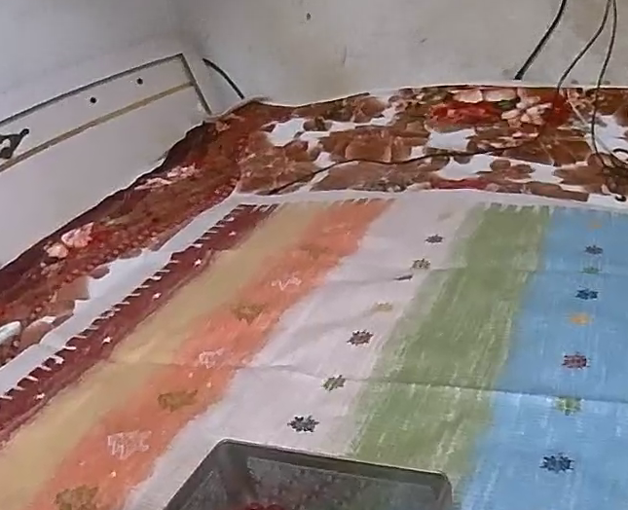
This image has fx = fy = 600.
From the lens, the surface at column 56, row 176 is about 1125 millimeters away.
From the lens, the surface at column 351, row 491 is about 313 millimeters away.
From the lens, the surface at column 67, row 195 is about 1137 millimeters away.
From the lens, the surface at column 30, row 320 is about 722 millimeters away.
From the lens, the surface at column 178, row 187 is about 1097 millimeters away.
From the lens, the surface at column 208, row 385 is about 516 millimeters away.
